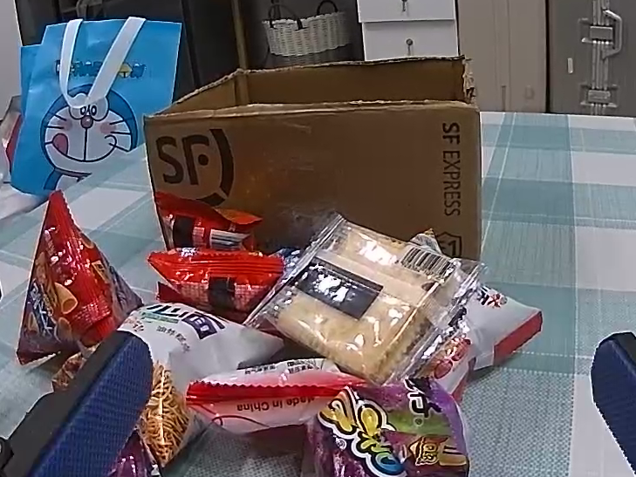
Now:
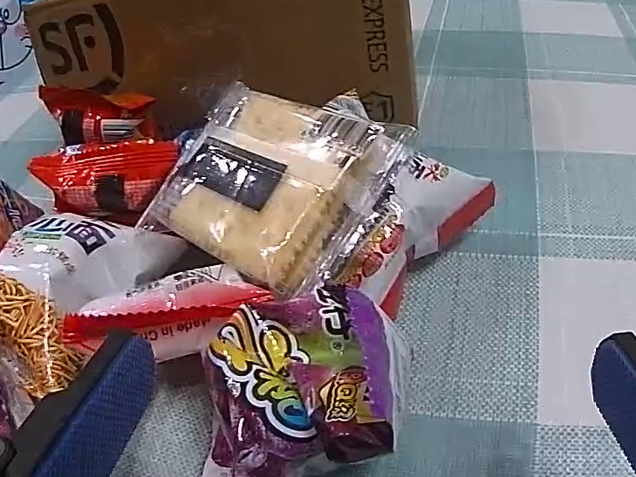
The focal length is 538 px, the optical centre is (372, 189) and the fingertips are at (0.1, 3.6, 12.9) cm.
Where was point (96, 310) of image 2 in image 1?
[220, 380]
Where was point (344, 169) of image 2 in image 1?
[429, 292]
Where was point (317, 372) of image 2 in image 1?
[405, 437]
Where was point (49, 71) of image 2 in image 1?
[160, 179]
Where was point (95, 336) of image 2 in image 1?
[214, 400]
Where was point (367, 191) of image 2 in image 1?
[445, 311]
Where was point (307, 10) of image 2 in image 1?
[398, 159]
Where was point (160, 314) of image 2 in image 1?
[276, 389]
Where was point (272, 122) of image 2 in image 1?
[369, 250]
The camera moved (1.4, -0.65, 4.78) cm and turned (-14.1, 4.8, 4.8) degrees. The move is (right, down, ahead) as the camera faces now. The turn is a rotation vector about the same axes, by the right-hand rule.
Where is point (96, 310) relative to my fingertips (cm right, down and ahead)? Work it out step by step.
Match in image 1: (220, 380)
Lens distortion: too large to triangulate
Depth ≈ 14.5 cm
Right of the camera ≈ -8.4 cm
Down from the camera ≈ 3.7 cm
From the fingertips = (right, down, depth) - fingertips = (-8.4, 3.7, 14.5) - (0.1, 3.6, 12.9) = (-8.5, 0.1, 1.6) cm
Between the fingers? no
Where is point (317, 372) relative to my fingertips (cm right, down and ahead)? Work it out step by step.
Match in image 1: (405, 437)
Lens distortion: too large to triangulate
Depth ≈ 11.6 cm
Right of the camera ≈ -1.2 cm
Down from the camera ≈ 4.1 cm
From the fingertips = (right, down, depth) - fingertips = (-1.2, 4.1, 11.6) - (0.1, 3.6, 12.9) = (-1.3, 0.5, -1.3) cm
Between the fingers? yes
